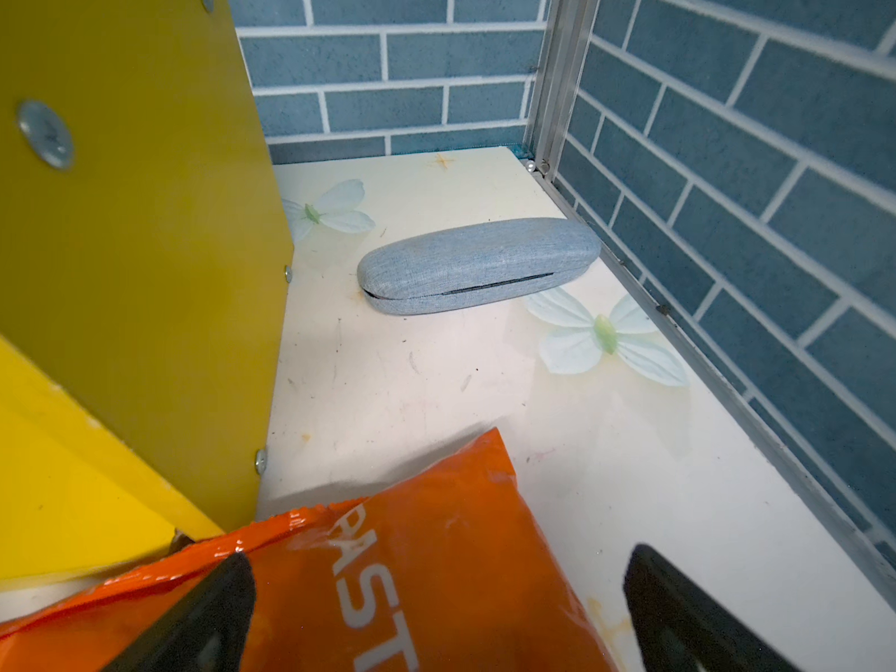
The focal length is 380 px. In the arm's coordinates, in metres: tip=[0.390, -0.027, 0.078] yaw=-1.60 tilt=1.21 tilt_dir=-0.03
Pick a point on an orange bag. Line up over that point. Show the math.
Orange bag: pixel (414, 577)
Spot straight below the gripper: (426, 588)
Error right in the picture ≈ -0.003 m
Error up in the picture ≈ 0.003 m
Picture right, in the arm's axes = (cos(yaw), sin(yaw)) = (cos(-1.60), sin(-1.60)) = (-0.029, -1.000)
Picture up, in the arm's axes = (-sin(yaw), cos(yaw)) = (1.000, -0.029)
Move = error right × picture right + error up × picture up = -0.003 × (-0.029, -1.000) + 0.003 × (1.000, -0.029) = (0.003, 0.003) m
New position = tip + move = (0.390, -0.027) + (0.003, 0.003) = (0.393, -0.024) m
Length of the move = √(0.003² + 0.003²) = 0.004 m
Already lined up (within 0.02 m)? 0.004 < 0.02, so yes
